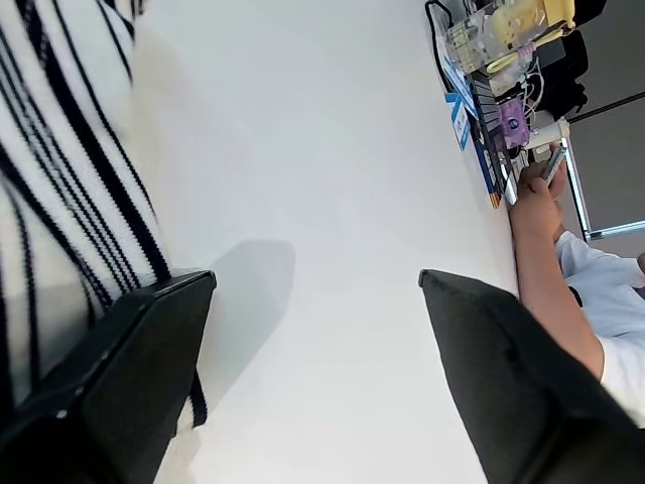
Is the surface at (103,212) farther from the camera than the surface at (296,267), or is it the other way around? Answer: surface at (296,267)
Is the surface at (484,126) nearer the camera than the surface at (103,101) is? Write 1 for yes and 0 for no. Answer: 0
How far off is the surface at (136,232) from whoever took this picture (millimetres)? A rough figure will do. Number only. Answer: 84
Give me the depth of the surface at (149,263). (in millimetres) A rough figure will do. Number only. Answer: 86
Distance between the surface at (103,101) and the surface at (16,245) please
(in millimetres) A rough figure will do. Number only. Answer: 43
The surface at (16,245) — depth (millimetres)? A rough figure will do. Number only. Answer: 64
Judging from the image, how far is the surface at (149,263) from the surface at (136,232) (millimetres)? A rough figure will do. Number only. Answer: 9
